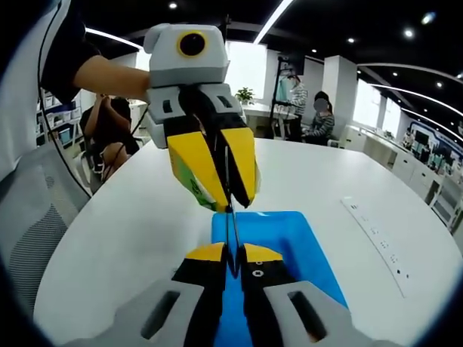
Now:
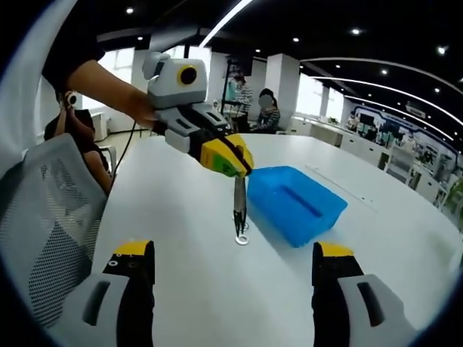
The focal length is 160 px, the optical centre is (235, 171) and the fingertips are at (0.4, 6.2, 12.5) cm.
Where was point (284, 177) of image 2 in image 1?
[287, 227]
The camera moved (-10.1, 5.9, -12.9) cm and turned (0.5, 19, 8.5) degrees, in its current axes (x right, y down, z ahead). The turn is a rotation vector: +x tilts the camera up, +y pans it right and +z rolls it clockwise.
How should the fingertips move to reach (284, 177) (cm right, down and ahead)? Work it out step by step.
Same point in image 1: (287, 227)
Lens distortion: small
Corrected for the turn = (287, 227) rotated by (-0.5, -19, -8.5) degrees = (240, 221)
Disparity in x = 240 − 284 = -44 px
Pixels from centre = 240 − 235 = 5 px
Depth = (focal length × move right − pixels from centre × move ahead) ÷ disparity = (160 × (-10.1) − 5 × (-12.9)) ÷ (-44) = (-1616 − (-64.5)) ÷ (-44) = -1551.5 ÷ (-44) = 35.3 cm
Right of the camera ≈ 11.2 cm
Down from the camera ≈ 1.3 cm
From the fingertips = (right, down, depth) − fingertips = (11.2, 1.3, 35.3) − (0.4, 6.2, 12.5) = (10.8, -4.9, 22.8) cm
If I closed now, would that point be between the fingertips? no
